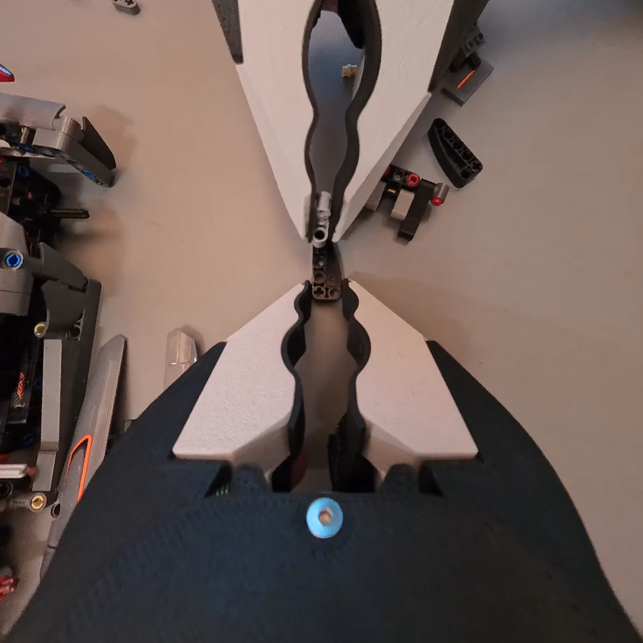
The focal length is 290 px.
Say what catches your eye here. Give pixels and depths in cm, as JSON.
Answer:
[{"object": "small black beam", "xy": [324, 281], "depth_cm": 15.0}, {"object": "curved black panel", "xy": [455, 152], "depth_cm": 15.9}]

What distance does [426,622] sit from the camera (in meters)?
0.04

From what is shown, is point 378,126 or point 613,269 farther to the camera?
point 613,269

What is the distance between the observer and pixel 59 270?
12.9cm

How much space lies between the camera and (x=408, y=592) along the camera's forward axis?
0.138ft

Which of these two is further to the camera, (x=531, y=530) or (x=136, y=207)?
(x=136, y=207)

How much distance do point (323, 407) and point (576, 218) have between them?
0.18 metres

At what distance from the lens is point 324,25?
0.580 feet

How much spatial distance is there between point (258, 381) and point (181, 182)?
137 millimetres

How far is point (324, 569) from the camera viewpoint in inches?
1.75

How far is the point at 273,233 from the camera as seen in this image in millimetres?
159

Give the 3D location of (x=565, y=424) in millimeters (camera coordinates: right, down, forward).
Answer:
(125, 52, 149)

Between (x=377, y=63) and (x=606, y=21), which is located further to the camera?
(x=606, y=21)

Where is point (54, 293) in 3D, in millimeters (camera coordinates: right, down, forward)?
(-114, -12, 127)

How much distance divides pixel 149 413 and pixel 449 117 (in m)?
0.21

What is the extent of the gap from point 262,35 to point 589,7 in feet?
0.82

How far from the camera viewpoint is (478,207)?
0.537ft

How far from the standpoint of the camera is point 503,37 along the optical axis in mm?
179
